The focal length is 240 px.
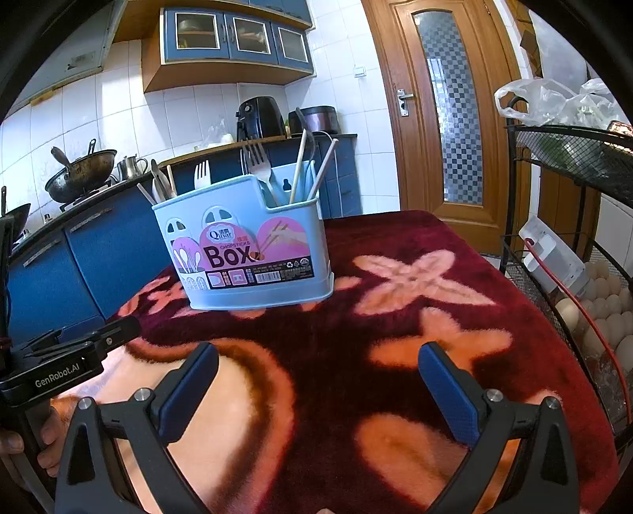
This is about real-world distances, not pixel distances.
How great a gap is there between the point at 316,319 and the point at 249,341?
0.213ft

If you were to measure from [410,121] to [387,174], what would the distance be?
0.398 m

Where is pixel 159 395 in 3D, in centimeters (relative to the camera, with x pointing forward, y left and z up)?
(6.4, 5.6, -4.3)

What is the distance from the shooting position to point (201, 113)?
1056mm

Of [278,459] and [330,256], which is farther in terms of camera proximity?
[330,256]

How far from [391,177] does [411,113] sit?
0.457 meters

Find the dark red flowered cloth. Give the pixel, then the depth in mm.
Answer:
[396,356], 160 mm

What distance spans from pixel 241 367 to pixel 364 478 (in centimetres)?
12.4

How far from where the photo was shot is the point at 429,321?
0.605 ft

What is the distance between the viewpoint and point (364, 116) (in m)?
1.317

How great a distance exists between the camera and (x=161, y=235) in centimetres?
65.2

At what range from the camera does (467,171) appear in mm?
1130

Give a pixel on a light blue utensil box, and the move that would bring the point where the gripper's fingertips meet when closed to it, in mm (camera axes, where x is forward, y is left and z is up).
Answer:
(245, 253), offset (107, 73, 57)

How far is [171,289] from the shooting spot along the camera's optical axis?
1.147 feet

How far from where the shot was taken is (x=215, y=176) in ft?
2.517

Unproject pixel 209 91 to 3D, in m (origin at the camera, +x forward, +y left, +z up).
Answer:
(1.041, 0.650, 1.106)

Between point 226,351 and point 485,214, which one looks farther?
point 485,214

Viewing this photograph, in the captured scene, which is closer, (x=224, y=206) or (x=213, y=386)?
(x=213, y=386)

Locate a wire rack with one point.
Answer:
(578, 155)

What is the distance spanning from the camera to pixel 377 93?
1180 mm
